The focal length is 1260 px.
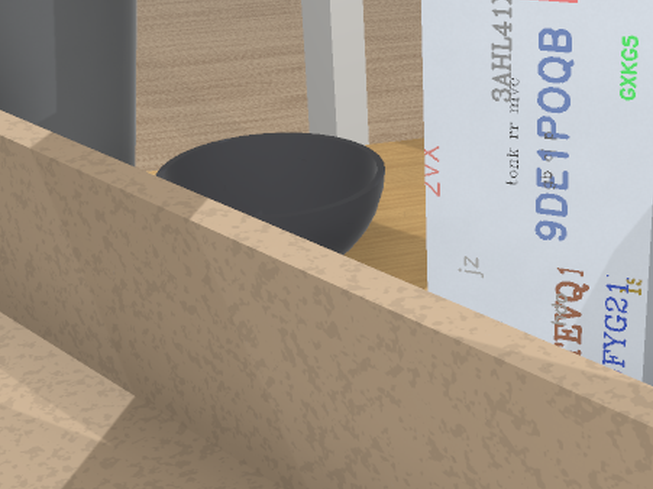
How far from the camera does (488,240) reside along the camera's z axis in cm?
34.0

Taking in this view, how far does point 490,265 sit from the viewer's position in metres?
0.343

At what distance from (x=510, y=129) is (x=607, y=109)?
0.088 feet

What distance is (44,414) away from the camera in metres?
0.392

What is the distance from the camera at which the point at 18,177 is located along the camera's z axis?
40.9 centimetres

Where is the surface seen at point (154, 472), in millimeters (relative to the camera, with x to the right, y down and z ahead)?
(-48, 64, 360)

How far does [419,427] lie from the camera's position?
0.294m

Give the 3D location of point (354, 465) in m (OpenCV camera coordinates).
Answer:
(0.007, 0.056, 0.319)

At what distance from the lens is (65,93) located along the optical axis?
1.608ft

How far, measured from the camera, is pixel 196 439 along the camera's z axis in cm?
37.4

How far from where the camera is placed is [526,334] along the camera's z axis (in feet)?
0.897

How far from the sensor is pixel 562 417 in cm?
25.6

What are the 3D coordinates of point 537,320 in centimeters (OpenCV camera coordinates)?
(5.8, 2.1, 34.3)
